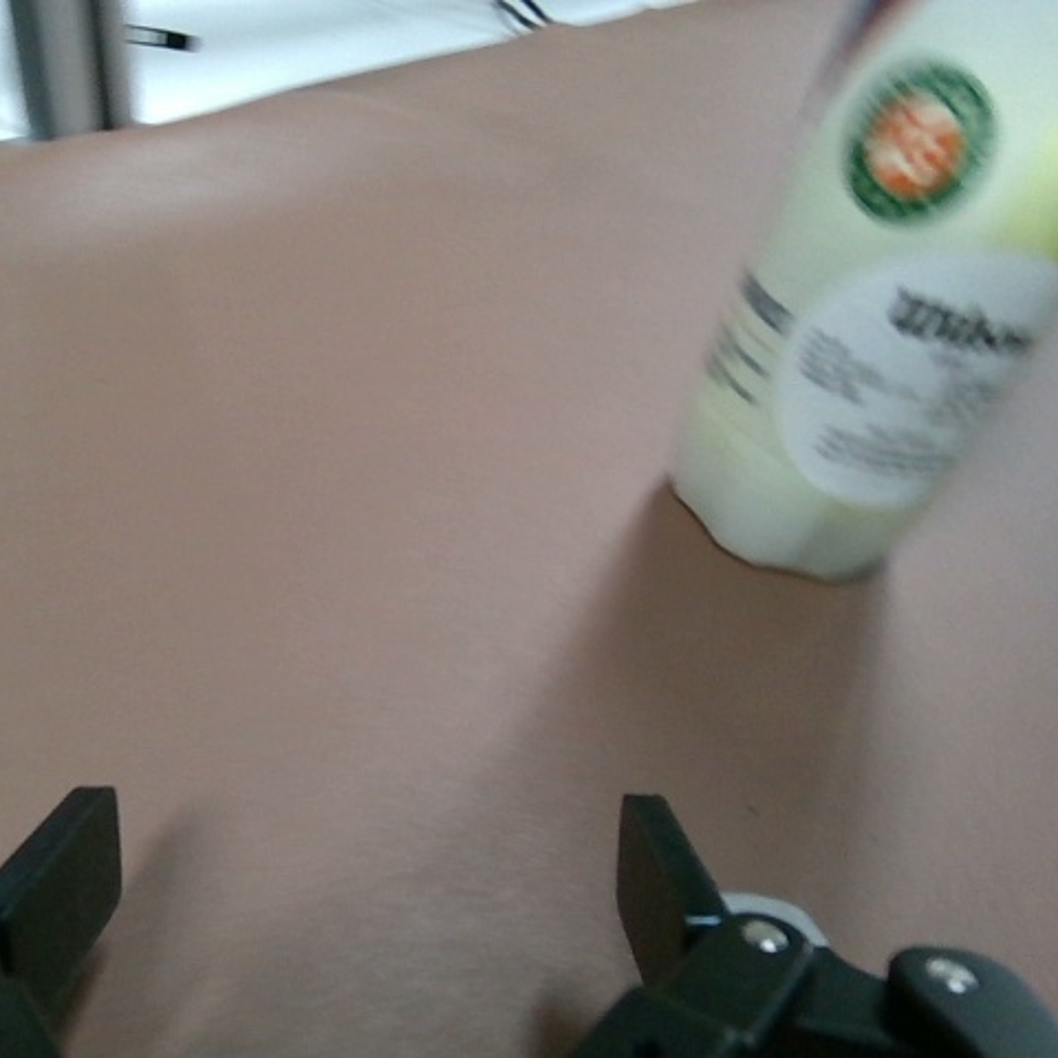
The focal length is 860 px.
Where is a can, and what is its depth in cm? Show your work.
Pixel: (882, 331)
Edges: (777, 216), (1048, 327)
Size in pixels = √((1048 - 777)² + (327 - 216)²) = 293 px
Actual size ≈ 6.5 cm
Distance = focal length · actual size / size in pixels = 860 · 6.5 / 293 = 19.1 cm
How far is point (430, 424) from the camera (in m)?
0.279
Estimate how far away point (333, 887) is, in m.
0.163
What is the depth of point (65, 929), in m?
0.121
